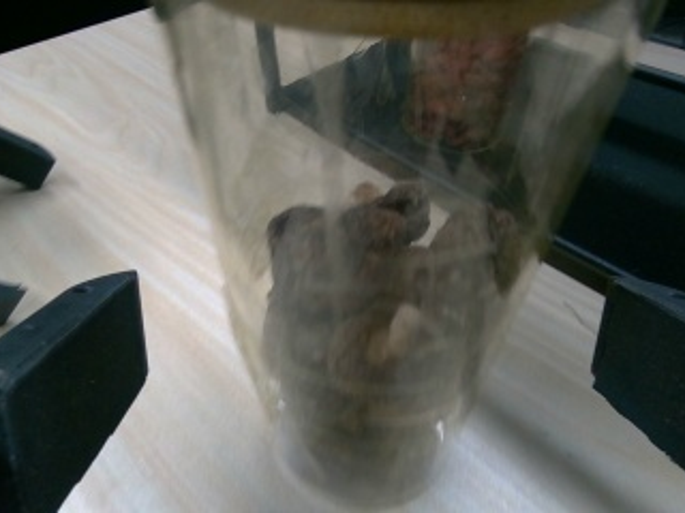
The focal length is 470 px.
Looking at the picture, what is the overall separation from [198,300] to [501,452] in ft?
0.423

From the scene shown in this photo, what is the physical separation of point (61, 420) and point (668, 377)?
0.091m

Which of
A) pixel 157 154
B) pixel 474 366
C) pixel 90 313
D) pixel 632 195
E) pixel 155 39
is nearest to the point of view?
pixel 90 313

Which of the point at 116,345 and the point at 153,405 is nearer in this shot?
the point at 116,345

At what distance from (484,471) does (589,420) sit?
0.043 metres

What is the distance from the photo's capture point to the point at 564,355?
0.179 meters

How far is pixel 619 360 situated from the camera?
0.276 ft

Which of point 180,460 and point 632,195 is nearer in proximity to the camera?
point 180,460

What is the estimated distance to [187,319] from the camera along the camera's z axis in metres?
0.188

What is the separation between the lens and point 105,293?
0.239ft

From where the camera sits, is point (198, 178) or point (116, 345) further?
point (198, 178)

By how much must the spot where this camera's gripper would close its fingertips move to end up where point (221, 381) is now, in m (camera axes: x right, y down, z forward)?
(-0.049, 0.040, 0.057)

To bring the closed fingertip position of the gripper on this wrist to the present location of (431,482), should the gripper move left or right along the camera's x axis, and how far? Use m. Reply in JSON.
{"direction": "right", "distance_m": 0.023}

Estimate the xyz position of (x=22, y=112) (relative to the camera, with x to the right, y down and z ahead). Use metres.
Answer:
(-0.217, -0.098, 0.305)

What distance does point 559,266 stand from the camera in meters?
0.208

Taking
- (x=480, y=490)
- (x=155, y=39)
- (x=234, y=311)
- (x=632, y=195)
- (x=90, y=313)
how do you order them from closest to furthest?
1. (x=90, y=313)
2. (x=480, y=490)
3. (x=234, y=311)
4. (x=632, y=195)
5. (x=155, y=39)

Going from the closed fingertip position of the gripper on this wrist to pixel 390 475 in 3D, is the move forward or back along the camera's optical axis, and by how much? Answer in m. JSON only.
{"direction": "forward", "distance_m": 0.029}

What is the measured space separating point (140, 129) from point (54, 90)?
0.095 metres

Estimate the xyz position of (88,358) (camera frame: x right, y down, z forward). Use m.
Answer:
(-0.038, 0.015, 0.067)

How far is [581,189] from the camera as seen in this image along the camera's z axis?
0.764 feet

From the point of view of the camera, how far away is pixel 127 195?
0.244m

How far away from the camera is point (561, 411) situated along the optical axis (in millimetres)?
163

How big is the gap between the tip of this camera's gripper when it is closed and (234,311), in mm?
92

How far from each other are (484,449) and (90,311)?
132 mm

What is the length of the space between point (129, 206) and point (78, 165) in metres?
0.056

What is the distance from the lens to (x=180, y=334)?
0.183 m

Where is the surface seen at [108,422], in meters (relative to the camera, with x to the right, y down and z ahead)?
(-0.038, 0.027, 0.073)
